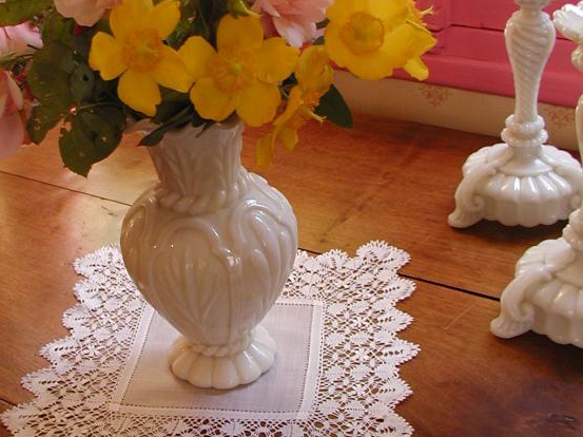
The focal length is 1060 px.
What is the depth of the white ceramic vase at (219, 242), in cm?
88.2
